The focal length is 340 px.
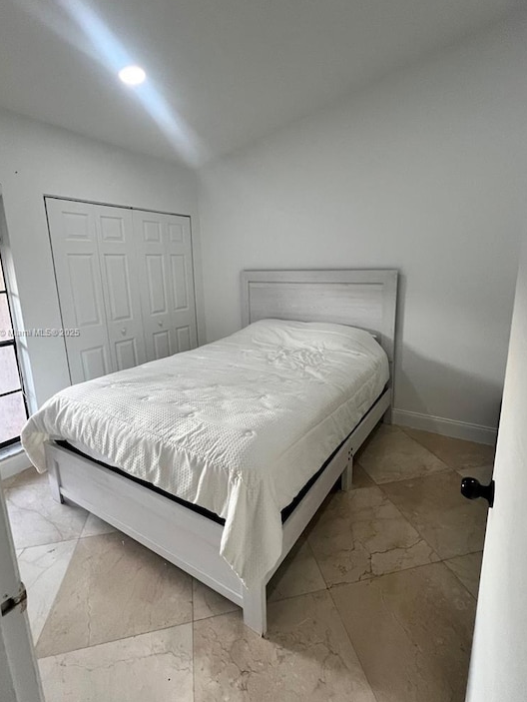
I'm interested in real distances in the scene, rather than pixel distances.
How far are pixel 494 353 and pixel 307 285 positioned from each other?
4.97ft

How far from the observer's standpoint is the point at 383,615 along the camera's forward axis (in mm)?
1416

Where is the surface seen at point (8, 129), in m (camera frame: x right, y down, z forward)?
(-1.59, -1.39, 2.10)

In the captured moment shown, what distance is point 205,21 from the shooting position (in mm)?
1609

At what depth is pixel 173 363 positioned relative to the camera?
7.66 feet

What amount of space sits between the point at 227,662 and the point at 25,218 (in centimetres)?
264

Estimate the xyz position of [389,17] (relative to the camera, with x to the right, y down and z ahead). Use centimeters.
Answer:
(70, -186, 181)

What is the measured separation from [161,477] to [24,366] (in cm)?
172

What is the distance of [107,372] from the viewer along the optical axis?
2.96 metres

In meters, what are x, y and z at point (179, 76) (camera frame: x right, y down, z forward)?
(-0.51, -1.65, 1.98)

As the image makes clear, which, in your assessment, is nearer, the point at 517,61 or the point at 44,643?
the point at 44,643

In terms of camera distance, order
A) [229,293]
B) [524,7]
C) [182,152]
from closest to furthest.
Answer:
[524,7] < [182,152] < [229,293]

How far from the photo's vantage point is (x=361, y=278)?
2.76 metres

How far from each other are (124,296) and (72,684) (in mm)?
2422

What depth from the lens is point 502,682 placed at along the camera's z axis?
60 centimetres

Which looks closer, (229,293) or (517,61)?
(517,61)

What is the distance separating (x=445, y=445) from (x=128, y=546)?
220cm

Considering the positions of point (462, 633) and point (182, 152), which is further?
point (182, 152)

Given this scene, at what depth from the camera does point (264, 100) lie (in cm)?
242

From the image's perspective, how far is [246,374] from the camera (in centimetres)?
214

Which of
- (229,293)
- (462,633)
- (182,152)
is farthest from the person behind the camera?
(229,293)

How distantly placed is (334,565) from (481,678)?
89 cm

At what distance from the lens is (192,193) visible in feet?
11.3
